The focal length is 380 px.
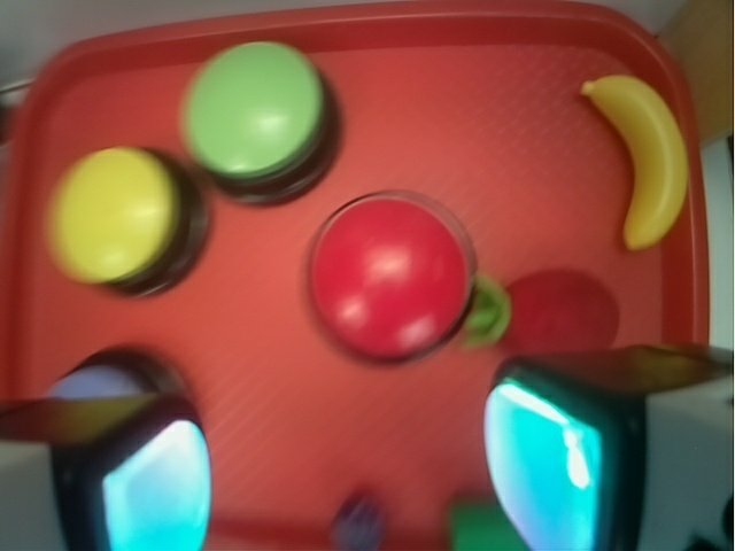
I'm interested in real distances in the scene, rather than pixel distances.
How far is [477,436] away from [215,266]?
6.63 inches

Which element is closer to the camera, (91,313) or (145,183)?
(145,183)

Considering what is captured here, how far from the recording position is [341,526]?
0.18 meters

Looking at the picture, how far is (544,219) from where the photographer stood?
0.20 meters

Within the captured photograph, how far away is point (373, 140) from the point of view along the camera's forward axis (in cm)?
20.8

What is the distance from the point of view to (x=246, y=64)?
0.19 metres

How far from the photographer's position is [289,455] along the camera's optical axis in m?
0.20

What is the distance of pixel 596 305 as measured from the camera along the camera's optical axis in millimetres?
156

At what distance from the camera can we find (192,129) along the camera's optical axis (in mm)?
187

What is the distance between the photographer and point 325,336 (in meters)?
0.20

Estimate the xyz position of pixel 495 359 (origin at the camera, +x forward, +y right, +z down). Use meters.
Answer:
(0.194, 0.076, 0.041)

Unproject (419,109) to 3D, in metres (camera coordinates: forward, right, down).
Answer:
(0.207, 0.039, -0.095)

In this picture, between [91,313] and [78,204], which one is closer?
[78,204]

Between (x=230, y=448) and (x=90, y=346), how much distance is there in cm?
10.6

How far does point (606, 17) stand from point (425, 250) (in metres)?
0.17

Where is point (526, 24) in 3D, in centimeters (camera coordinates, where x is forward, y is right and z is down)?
(19.6, 9.7, -14.1)

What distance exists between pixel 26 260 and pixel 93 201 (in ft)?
0.29

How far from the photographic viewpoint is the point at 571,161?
19.6cm

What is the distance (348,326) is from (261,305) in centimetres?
6.5

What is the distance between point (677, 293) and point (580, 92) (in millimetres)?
119
